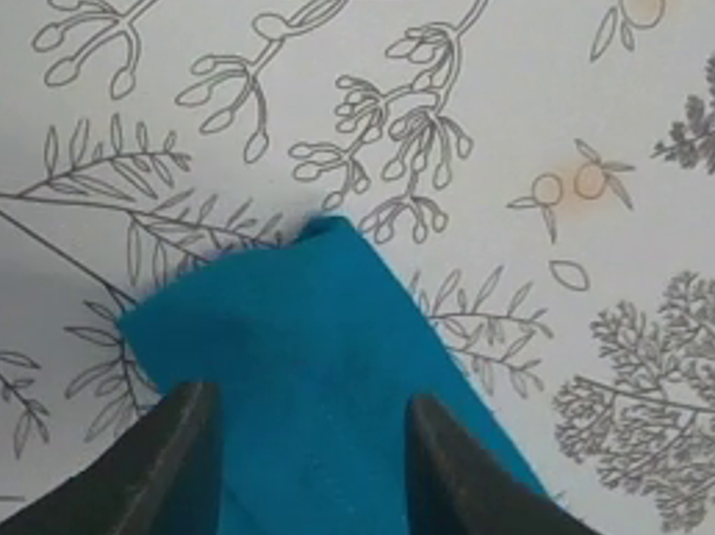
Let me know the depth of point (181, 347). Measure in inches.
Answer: 6.9 in
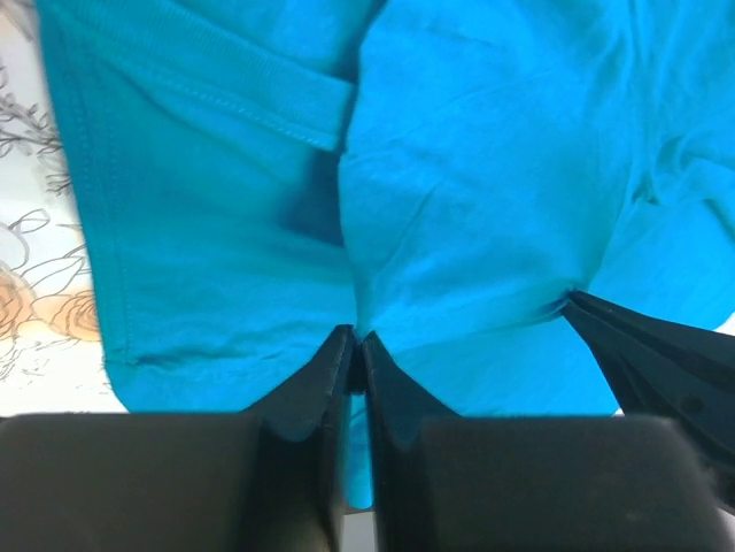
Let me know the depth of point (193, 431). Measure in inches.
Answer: 1.3 in
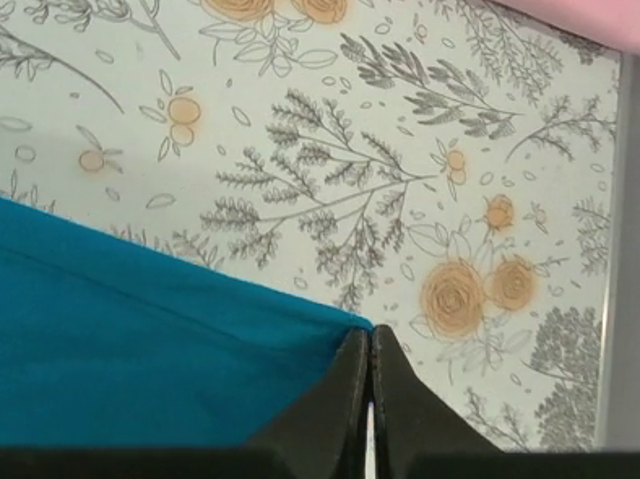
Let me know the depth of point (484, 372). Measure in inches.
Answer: 12.8 in
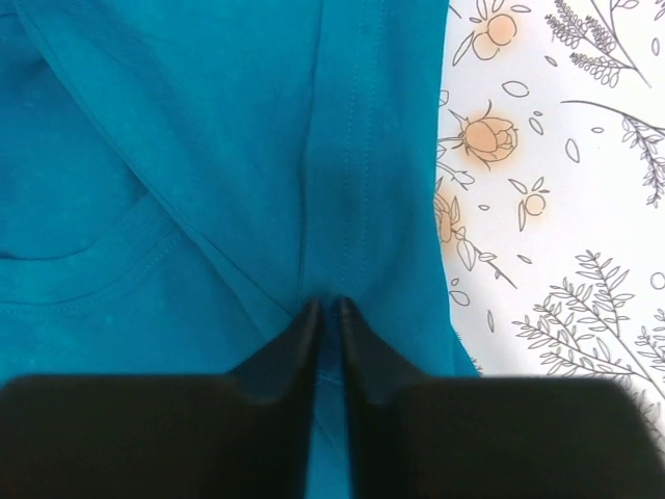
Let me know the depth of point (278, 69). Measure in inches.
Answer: 5.6 in
